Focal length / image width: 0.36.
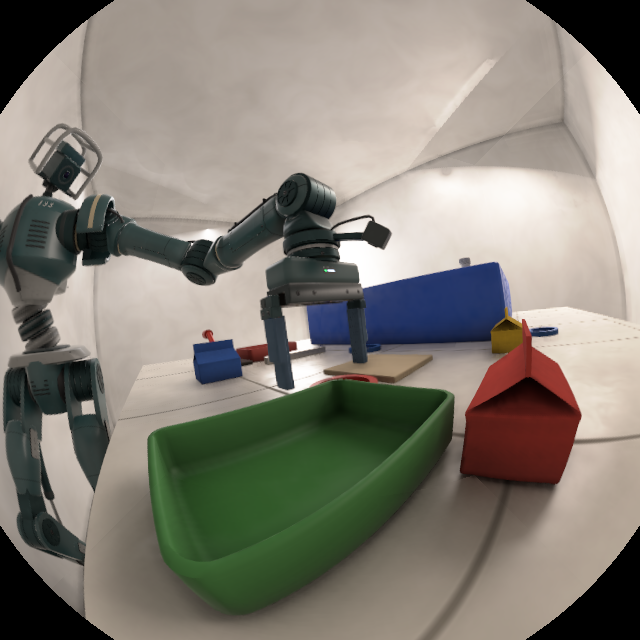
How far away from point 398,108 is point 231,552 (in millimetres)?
1937

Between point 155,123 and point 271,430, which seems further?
point 155,123

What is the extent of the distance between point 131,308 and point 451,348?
2647 mm

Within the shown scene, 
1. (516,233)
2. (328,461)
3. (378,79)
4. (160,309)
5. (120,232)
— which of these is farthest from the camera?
(160,309)

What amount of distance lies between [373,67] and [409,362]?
1579mm

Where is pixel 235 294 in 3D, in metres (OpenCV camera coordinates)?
(-1.028, -0.310, 2.649)

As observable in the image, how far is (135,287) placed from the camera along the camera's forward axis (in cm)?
185.8

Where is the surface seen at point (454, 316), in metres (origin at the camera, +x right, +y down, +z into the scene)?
(0.253, -0.007, 0.380)

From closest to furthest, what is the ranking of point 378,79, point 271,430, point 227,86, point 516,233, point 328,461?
point 328,461 → point 271,430 → point 227,86 → point 378,79 → point 516,233

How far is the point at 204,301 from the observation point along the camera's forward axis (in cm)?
238.8

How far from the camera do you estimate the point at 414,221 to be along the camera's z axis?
75.73 inches

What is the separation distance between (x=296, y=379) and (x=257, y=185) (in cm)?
225.9

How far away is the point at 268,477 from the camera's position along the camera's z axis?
0.087 metres

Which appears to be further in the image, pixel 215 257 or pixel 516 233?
pixel 516 233

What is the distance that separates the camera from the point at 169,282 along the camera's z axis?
2.121 meters

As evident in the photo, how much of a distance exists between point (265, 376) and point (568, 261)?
6.793ft

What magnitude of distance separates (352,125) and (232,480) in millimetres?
1938

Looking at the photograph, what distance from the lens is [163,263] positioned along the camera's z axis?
1.367ft

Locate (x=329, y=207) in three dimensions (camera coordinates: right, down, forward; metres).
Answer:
(0.012, -0.139, 0.260)

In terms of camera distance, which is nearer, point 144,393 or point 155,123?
point 144,393

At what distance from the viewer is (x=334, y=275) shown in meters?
0.254

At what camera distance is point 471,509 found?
49 mm

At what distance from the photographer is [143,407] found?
0.620ft
